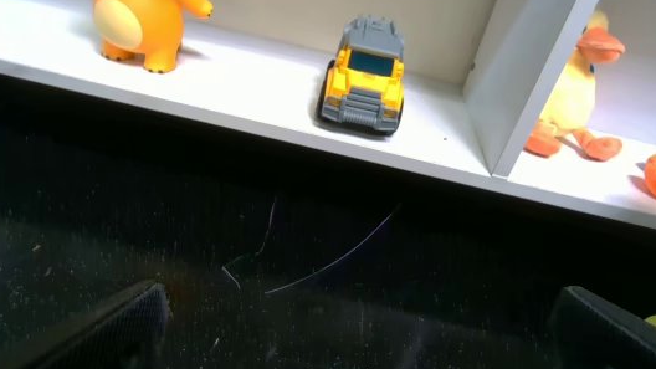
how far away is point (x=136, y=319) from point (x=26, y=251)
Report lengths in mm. 253 mm
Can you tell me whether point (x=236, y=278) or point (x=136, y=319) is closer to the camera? Point (x=136, y=319)
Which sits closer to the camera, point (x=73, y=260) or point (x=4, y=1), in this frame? Point (x=73, y=260)
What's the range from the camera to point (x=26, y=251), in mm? 278 mm
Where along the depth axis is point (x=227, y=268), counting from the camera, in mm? 297 mm
